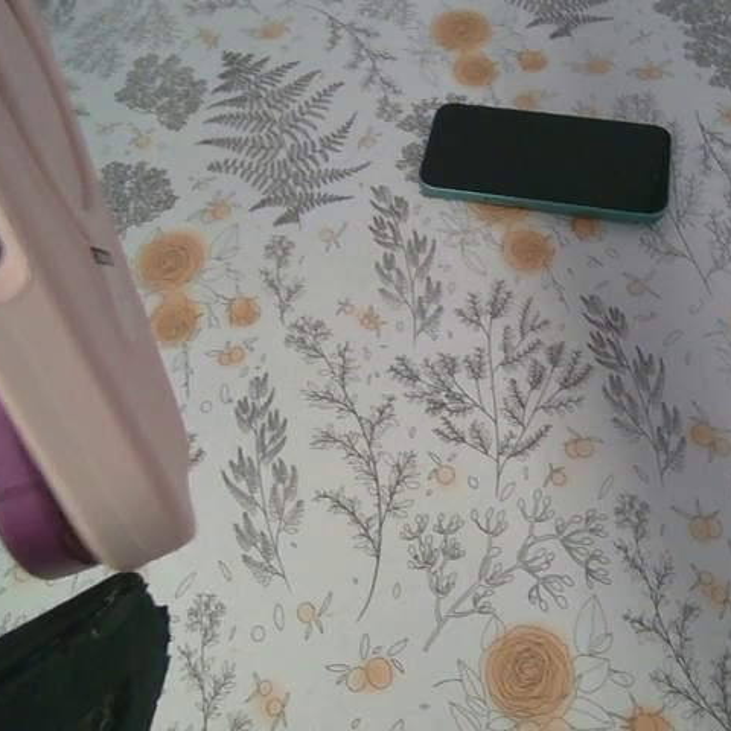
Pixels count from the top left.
### If you stuck a marker halfway between the purple phone located at (22, 509) and the teal phone located at (556, 163), which side of the marker would the purple phone located at (22, 509) be on, right or left?
left

### Which way should the wrist shift in the image, left or right, to go from hovering above the purple phone located at (22, 509) to hovering above the teal phone located at (556, 163)?
right

### If you swept your eyes up from the bottom edge of the picture, which of the purple phone located at (22, 509) or the teal phone located at (556, 163) would you come to first?
the purple phone

### Plotting raw top-origin pixel (x, y) centers on a standard y-up chart, which point sits nearer the chart's top, the teal phone located at (556, 163) or the purple phone located at (22, 509)?
the purple phone

### Would the teal phone located at (556, 163) need a longer hook than the purple phone located at (22, 509) to pull it in to the camera?
yes

